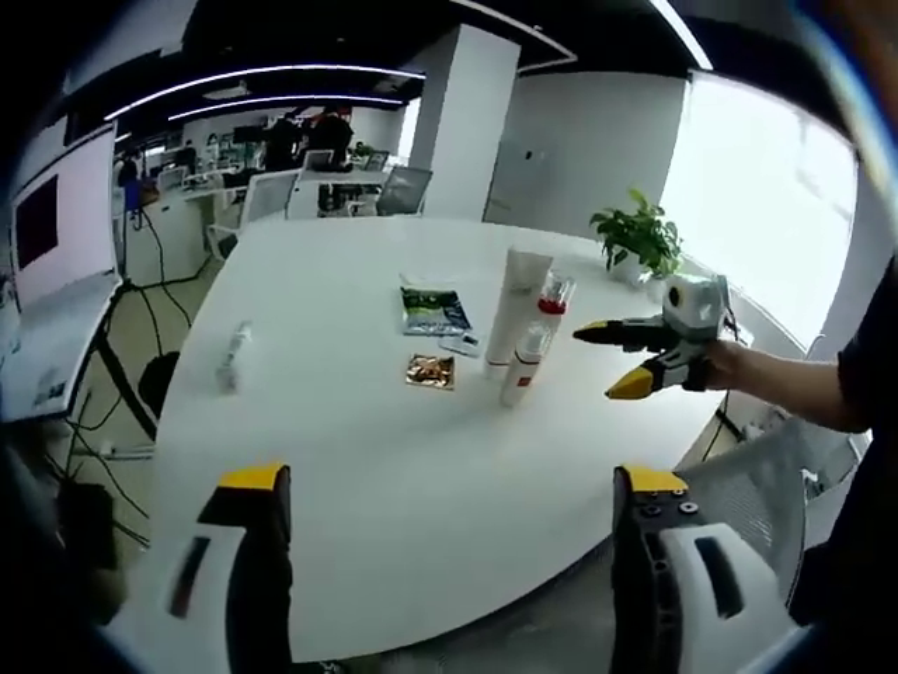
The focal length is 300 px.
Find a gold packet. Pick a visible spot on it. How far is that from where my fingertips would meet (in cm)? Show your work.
Where the fingertips would meet: pixel (448, 451), depth ≈ 12.4 cm
Gold packet: pixel (427, 369), depth ≈ 41.0 cm
Forward = object depth − fingertip depth = 41.0 − 12.4 = 28.6 cm
Right of the fingertips ≈ -3.6 cm
Down from the fingertips ≈ -0.4 cm
Distance = √(forward² + right² + down²) = √(28.6² + (-3.6)² + (-0.4)²) = 28.8 cm
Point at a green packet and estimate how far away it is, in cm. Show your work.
Location: (431, 309)
Opposite edges: (404, 310), (463, 310)
Span in the image = 463 − 404 = 59 px
Actual span ≈ 11.0 cm
Distance from the camera = focal length × actual span ÷ span in the image = 300 × 11.0 ÷ 59 = 55.9 cm
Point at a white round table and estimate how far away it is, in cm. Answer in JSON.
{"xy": [352, 464], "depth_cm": 27.2}
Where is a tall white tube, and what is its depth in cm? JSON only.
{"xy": [522, 302], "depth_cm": 34.7}
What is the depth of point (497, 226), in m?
1.265
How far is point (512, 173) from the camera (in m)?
3.299
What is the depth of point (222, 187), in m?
1.560
